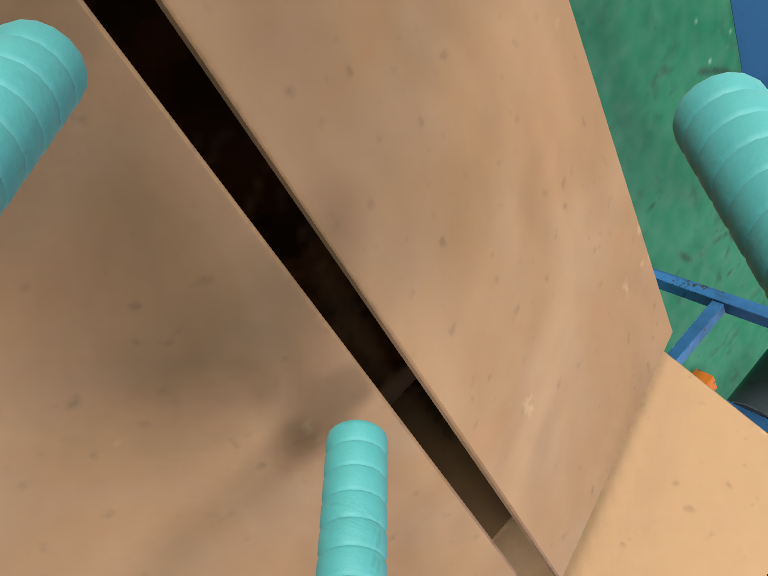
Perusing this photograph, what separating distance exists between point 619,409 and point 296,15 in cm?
20.5

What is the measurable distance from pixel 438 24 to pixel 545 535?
173 millimetres

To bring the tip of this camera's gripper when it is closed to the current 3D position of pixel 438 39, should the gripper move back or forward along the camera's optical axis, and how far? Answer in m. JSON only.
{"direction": "forward", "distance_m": 0.050}

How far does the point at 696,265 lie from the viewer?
2.02m

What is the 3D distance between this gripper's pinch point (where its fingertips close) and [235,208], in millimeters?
32

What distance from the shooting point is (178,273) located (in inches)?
5.80

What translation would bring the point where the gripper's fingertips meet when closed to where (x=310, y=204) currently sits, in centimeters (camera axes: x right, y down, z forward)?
(-1.4, -0.8, 2.6)

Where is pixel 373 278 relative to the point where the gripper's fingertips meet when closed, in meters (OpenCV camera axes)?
(-0.001, 0.007, 0.043)

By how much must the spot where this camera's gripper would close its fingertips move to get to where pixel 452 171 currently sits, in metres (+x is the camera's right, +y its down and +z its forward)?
(0.019, -0.021, 0.061)

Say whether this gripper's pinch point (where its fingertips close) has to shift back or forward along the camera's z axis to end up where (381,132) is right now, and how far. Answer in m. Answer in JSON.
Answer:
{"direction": "forward", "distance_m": 0.039}

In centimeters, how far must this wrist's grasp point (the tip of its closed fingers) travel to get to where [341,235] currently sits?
3.5

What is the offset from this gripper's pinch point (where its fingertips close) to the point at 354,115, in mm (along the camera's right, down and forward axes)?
(-5, -29, 32)

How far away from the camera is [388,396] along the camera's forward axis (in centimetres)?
36.6

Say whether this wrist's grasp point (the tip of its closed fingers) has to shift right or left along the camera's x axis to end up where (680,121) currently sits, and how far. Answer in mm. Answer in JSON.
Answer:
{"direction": "right", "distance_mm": 45}

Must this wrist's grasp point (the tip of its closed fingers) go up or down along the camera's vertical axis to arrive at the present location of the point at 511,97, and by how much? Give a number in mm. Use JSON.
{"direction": "up", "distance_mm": 44}

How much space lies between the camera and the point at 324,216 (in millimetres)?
159

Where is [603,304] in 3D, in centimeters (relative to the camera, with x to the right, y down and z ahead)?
(7.9, 0.6, 26.6)

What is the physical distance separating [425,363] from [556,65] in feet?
0.33

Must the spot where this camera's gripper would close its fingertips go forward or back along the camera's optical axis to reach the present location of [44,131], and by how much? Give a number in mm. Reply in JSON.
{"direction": "back", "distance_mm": 35}

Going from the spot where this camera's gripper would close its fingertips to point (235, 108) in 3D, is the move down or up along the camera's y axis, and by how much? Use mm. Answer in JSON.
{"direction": "up", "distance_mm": 25}
